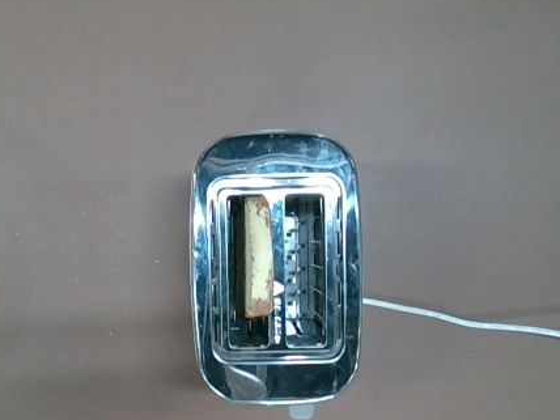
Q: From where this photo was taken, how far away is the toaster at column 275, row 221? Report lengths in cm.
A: 45.9 centimeters
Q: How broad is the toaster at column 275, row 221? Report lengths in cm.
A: 15.3 centimeters
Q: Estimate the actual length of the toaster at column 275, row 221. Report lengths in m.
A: 0.245 meters
